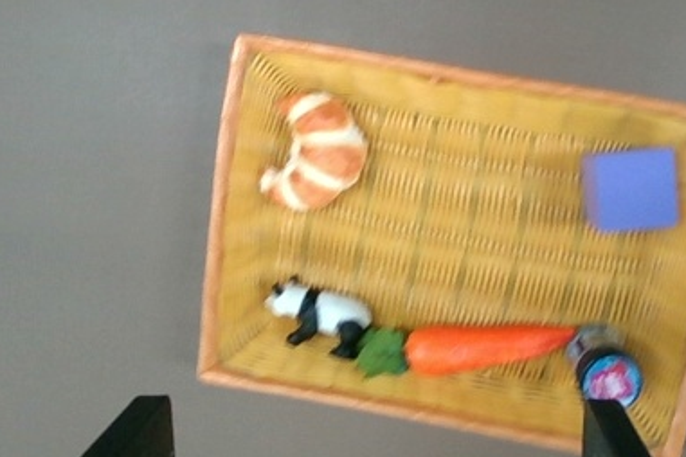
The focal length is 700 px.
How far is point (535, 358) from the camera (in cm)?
60.5
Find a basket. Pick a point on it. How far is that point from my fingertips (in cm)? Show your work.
Where the fingertips would meet: at (377, 440), depth ≈ 16.4 cm
Basket: at (461, 227), depth ≈ 60.9 cm
Ahead = object depth - fingertip depth = 60.9 - 16.4 = 44.5 cm
Right of the fingertips ≈ 4.5 cm
Down from the fingertips ≈ -1.8 cm
Distance = sqrt(ahead^2 + right^2 + down^2) = sqrt(44.5^2 + 4.5^2 + (-1.8)^2) = 44.8 cm
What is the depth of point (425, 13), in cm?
60.5
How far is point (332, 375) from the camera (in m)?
0.585
